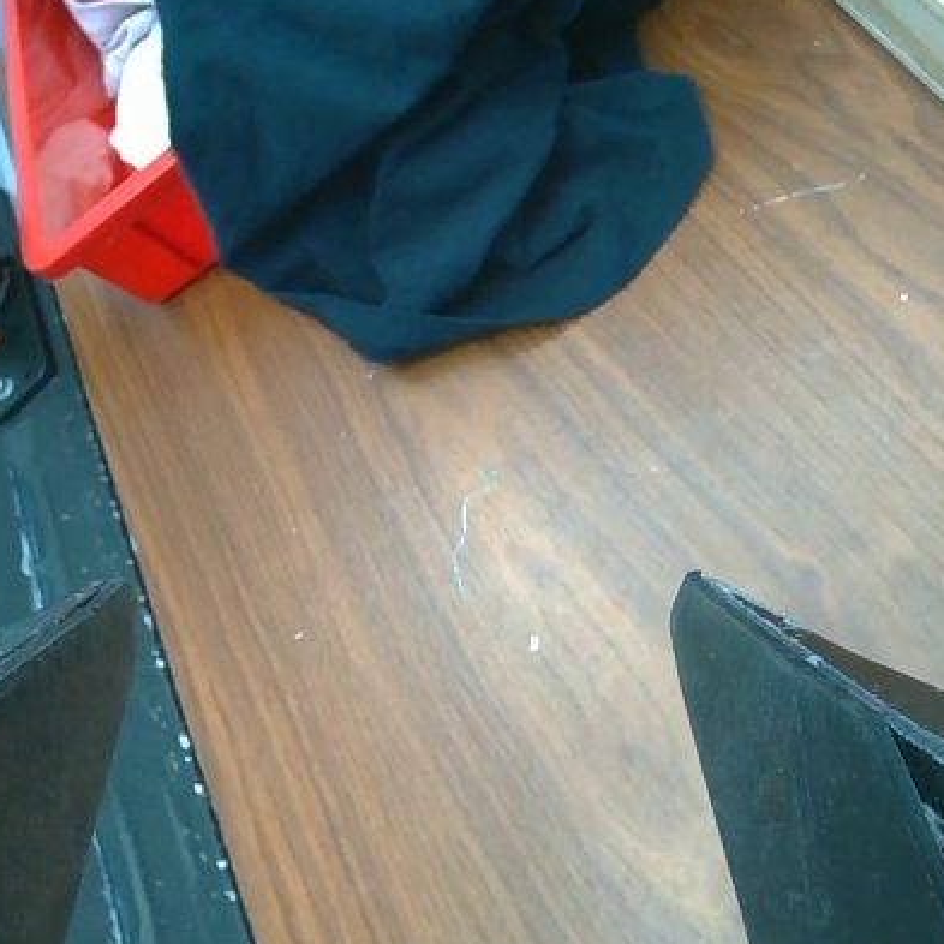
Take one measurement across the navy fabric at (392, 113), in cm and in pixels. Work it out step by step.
Actual size ≈ 21.0 cm
Edges: (173, 138), (686, 81)
Apparent size = √((686 - 173)² + (138 - 81)²) = 516 px
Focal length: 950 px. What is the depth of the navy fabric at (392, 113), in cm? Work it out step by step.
Distance = focal length × actual size / apparent size = 950 × 21.0 / 516 = 38.7 cm
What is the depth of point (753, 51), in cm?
37.9
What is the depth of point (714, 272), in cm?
35.8
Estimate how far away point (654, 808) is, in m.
0.309
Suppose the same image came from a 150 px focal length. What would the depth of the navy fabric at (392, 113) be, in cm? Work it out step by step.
Distance = focal length × actual size / apparent size = 150 × 21.0 / 516 = 6.1 cm
